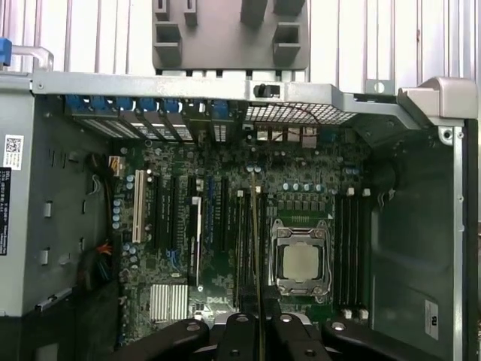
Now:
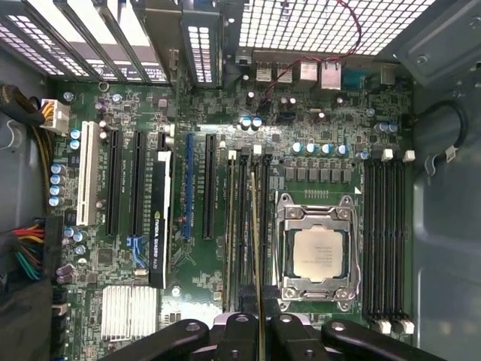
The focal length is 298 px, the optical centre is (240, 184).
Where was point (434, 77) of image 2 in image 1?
[377, 144]
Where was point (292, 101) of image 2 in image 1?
[283, 153]
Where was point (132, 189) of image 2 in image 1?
[170, 216]
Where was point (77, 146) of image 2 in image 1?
[131, 186]
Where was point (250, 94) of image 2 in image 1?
[253, 149]
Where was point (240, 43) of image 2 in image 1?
[246, 119]
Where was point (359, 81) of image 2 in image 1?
[331, 137]
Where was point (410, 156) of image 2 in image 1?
[367, 193]
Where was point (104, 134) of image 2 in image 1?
[150, 179]
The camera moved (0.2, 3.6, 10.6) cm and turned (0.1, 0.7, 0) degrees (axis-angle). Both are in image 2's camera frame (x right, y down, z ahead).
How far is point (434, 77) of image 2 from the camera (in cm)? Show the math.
In image 1: (377, 144)
Lens distortion: small
Without the rotation = (377, 144) rotated by (-0.1, -0.7, 0) degrees = (373, 145)
Shift in y = 145 - 77 = 68 px
Pixels from centre = 145 - 184 = -39 px
Depth = (focal length * move down - pixels from centre * move ahead) / shift = (298 * 3.6 - (-39) * 10.6) / 68 = (1072.8 - (-413.4)) / 68 = 1486.2 / 68 = 21.9 cm
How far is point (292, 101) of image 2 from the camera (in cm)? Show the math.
In image 1: (283, 153)
Lens distortion: small
Without the rotation = (283, 153) rotated by (-0.1, -0.7, 0) degrees = (279, 154)
Shift in y = 154 - 101 = 53 px
Pixels from centre = 154 - 184 = -30 px
Depth = (focal length * move down - pixels from centre * move ahead) / shift = (298 * 3.6 - (-30) * 10.6) / 53 = (1072.8 - (-318)) / 53 = 1390.8 / 53 = 26.2 cm
